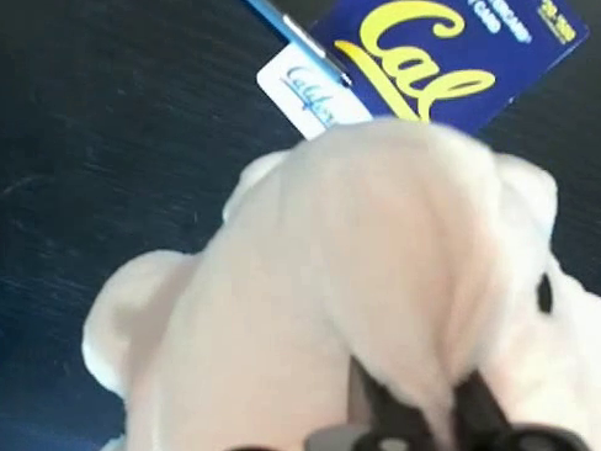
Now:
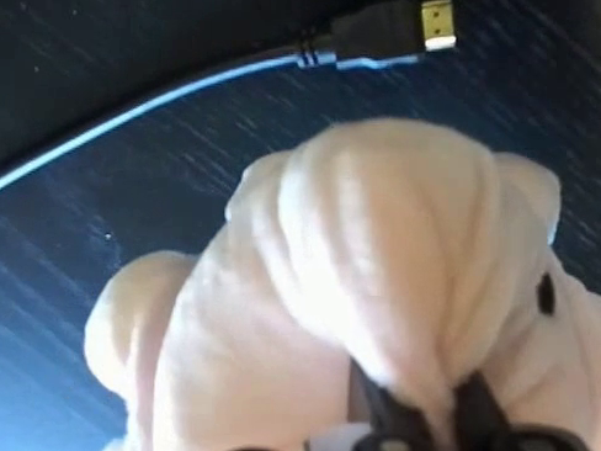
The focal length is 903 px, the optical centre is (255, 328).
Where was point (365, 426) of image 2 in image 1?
moved
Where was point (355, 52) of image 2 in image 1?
hidden
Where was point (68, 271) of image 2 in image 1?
out of view
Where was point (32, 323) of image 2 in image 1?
out of view
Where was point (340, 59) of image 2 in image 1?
hidden
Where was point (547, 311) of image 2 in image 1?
moved
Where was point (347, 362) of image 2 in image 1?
moved
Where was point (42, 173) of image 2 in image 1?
out of view
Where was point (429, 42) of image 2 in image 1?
hidden
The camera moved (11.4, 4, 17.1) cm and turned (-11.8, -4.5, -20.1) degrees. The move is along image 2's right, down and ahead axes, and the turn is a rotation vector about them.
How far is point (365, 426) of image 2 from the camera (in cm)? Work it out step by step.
Match in image 1: it moved, so can't triangulate
Depth by eye ≈ 14.6 cm
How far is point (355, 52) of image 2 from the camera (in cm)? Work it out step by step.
Match in image 1: hidden, so can't triangulate
Depth by eye ≈ 28.7 cm
